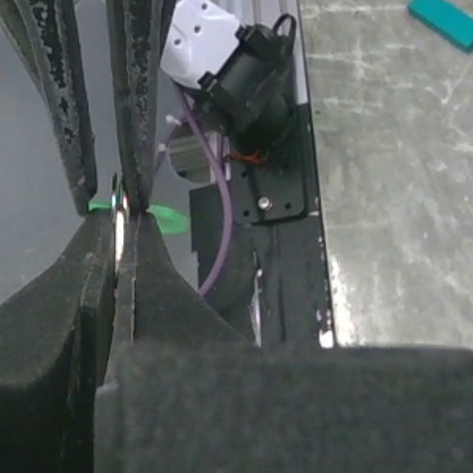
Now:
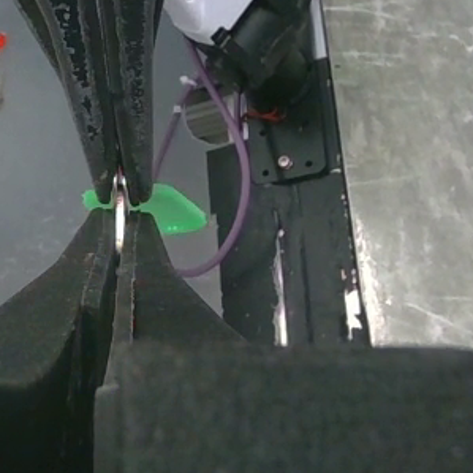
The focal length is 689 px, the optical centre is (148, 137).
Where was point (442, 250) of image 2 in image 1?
[413, 295]
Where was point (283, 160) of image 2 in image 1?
[264, 201]
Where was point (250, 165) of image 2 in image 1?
[232, 204]
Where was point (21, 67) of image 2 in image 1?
[9, 98]
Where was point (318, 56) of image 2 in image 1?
[300, 101]
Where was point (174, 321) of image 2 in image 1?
on the gripper
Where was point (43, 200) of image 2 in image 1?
[27, 231]
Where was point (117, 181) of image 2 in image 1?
moved
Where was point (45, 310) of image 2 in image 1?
on the gripper
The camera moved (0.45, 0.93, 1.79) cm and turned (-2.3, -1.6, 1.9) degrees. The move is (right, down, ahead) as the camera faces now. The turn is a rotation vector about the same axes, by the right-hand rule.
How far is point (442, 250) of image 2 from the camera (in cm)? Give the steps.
Match in image 1: (413, 295)
Lens distortion: small
With the camera's turn undone = (413, 295) rotated by (2.3, 1.6, -1.9) degrees = (438, 259)
Disparity in y = 259 - 250 = 9 px, too small to triangulate
Estimated depth ≈ 52.6 cm
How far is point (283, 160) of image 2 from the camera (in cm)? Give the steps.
Match in image 1: (264, 201)
Lens distortion: small
With the camera's turn undone = (264, 201) rotated by (2.3, 1.6, -1.9) degrees = (285, 169)
Disparity in y = 169 - 160 = 9 px, too small to triangulate
Estimated depth ≈ 61.7 cm
